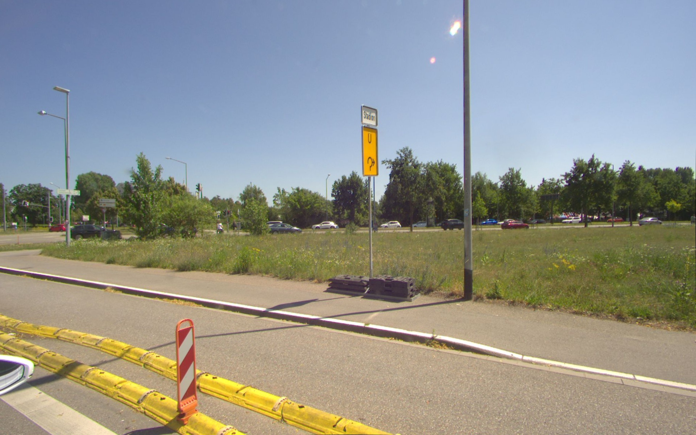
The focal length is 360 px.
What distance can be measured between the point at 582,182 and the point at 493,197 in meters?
24.9

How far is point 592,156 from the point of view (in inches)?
2083

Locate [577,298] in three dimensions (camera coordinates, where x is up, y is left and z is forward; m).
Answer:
(-1.22, -3.89, 6.05)

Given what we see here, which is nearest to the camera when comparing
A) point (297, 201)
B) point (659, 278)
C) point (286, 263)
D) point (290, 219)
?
point (659, 278)

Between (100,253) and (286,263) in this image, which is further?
(100,253)

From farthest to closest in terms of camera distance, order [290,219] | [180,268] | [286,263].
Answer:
[290,219] → [180,268] → [286,263]

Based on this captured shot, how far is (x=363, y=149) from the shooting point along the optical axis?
6.61 m

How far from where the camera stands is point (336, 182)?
71.0 metres

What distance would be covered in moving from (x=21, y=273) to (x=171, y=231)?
14166mm

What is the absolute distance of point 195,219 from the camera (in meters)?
26.8

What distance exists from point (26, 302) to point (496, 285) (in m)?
9.30

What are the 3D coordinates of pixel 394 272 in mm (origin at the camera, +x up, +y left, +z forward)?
(-988, -976, 7514)

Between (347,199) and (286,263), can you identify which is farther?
(347,199)

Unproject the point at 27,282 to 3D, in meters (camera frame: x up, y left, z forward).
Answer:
(-1.55, 8.90, 9.87)

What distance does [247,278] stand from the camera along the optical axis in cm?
917

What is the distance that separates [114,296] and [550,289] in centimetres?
900

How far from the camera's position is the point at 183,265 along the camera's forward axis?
10731 millimetres

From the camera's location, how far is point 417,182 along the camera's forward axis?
44.0 m

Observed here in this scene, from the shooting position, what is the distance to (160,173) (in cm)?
2496

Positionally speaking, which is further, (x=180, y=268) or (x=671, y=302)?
(x=180, y=268)

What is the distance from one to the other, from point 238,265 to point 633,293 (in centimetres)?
896

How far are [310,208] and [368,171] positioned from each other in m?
61.9

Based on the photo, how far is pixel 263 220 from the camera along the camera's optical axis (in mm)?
33193
